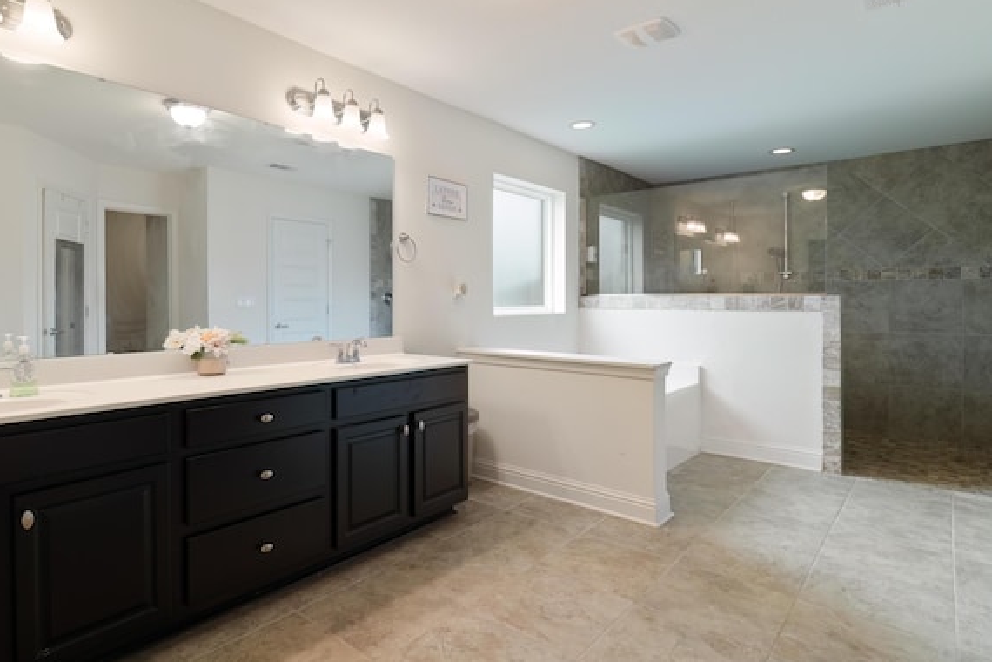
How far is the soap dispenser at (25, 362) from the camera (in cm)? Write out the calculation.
Opposite edges: (24, 336), (23, 396)
Real size ~ 19.9 cm
Apparent size = sqrt((24 - 23)**2 + (396 - 336)**2) = 60 px
Focal length ~ 540 px
Distance = focal length * real size / apparent size = 540 * 19.9 / 60 = 179.1 cm
